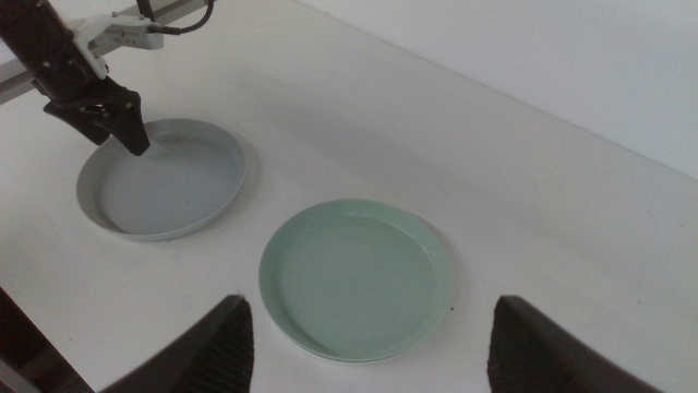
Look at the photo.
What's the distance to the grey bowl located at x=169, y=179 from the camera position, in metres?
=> ~0.576 metres.
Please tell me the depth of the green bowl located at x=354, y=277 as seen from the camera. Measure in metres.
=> ~0.488 metres.
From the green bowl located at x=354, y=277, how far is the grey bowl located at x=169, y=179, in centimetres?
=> ~25.2 centimetres.
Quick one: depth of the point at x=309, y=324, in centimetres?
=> ~45.5 centimetres.
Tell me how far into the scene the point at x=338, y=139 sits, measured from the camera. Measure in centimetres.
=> ~62.7 centimetres.
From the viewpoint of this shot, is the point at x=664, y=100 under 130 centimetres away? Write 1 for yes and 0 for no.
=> 1
